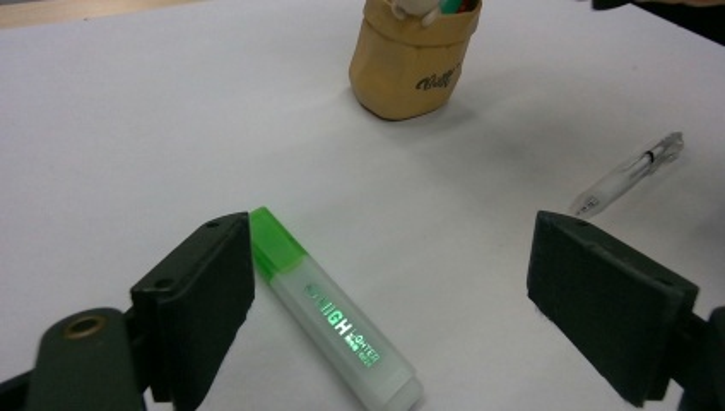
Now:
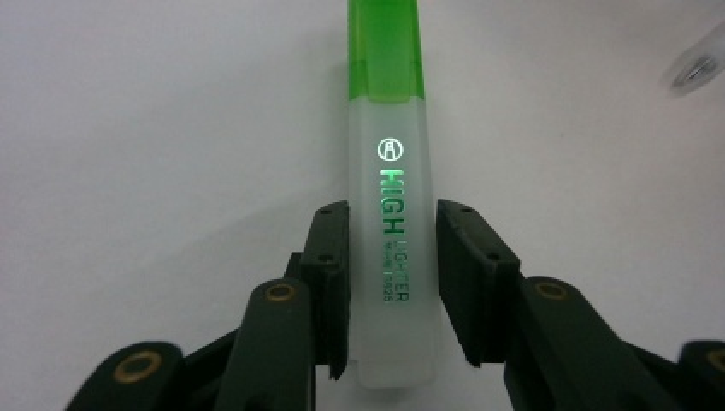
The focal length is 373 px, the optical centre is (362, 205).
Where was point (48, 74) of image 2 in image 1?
[168, 206]
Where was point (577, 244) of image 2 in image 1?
[514, 320]
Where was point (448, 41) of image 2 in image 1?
[420, 190]
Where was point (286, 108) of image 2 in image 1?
[314, 229]
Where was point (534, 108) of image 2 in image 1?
[478, 231]
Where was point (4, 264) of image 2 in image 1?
hidden
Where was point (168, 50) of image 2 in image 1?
[242, 193]
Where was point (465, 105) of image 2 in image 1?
[432, 228]
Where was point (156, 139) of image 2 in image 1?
hidden
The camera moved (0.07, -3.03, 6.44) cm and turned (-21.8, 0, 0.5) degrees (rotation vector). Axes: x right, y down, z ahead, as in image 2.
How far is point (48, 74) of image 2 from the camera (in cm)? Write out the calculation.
Match in image 1: (168, 206)
Lens distortion: small
With the camera's turn undone = (168, 206) rotated by (21.8, 0, -0.5) degrees = (153, 59)
Parallax in x = 153 - 48 = 105 px
Pixels from centre = 153 - 362 = -209 px
Depth = (focal length * move right - pixels from centre * move ahead) / parallax = (373 * 0.07 - (-209) * 6.44) / 105 = (26.11 - (-1345.96)) / 105 = 1372.07 / 105 = 13.1 cm
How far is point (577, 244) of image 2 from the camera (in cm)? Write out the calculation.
Match in image 1: (514, 320)
Lens distortion: small
With the camera's turn undone = (514, 320) rotated by (21.8, 0, -0.5) degrees = (508, 173)
Parallax in y = 173 - 244 = -71 px
Pixels from centre = 173 - 205 = -32 px
Depth = (focal length * move down - pixels from centre * move ahead) / parallax = (373 * (-3.03) - (-32) * 6.44) / (-71) = (-1130.19 - (-206.08)) / (-71) = -924.11 / (-71) = 13.0 cm
